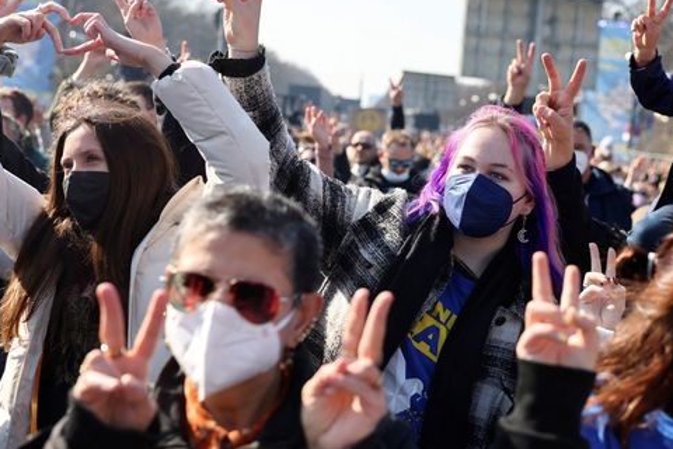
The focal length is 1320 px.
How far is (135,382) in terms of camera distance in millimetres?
2444

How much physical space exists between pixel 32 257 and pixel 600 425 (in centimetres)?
187

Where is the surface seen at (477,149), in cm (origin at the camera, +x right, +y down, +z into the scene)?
(42, -22, 393)

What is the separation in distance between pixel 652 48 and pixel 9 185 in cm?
222

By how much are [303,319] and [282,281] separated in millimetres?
109

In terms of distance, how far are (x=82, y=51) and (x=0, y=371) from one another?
167 cm

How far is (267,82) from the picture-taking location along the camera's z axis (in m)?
4.19

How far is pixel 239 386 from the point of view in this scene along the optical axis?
2.61m

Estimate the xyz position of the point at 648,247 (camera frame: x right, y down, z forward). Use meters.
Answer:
(0.88, 0.07, 3.71)

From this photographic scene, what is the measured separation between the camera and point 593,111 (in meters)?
29.8

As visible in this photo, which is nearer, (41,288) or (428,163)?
(41,288)

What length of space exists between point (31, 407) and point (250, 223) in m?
1.20

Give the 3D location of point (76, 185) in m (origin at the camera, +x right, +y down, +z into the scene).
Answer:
(-0.75, -0.11, 3.86)

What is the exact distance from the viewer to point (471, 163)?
3.90 metres

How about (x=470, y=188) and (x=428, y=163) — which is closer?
(x=470, y=188)

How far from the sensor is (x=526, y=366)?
244 cm

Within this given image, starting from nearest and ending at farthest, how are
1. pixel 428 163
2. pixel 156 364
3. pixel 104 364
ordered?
1. pixel 104 364
2. pixel 156 364
3. pixel 428 163

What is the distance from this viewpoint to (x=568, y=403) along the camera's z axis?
2.42 m

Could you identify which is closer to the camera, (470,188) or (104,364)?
(104,364)

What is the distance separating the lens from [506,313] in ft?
12.2

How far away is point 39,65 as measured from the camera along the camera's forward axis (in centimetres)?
2594

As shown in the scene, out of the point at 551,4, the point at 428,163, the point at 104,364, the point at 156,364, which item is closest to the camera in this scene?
the point at 104,364

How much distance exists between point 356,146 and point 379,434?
11177mm
